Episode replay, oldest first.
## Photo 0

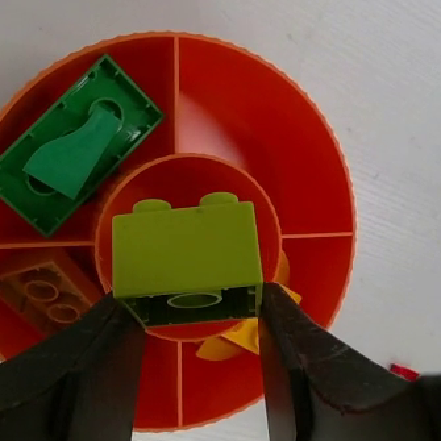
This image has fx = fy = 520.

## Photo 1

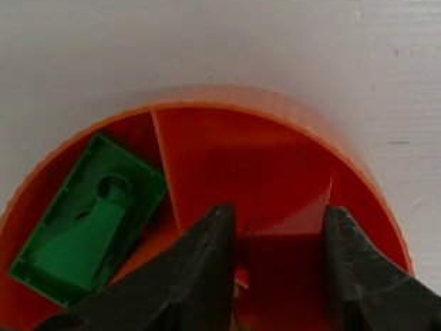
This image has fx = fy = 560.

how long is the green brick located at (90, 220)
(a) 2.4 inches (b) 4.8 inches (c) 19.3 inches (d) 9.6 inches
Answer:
(a) 2.4 inches
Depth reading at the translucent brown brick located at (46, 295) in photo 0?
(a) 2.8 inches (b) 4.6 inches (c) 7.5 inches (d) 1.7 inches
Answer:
(c) 7.5 inches
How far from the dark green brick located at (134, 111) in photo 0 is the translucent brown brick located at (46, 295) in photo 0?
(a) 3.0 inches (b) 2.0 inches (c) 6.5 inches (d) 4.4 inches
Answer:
(a) 3.0 inches
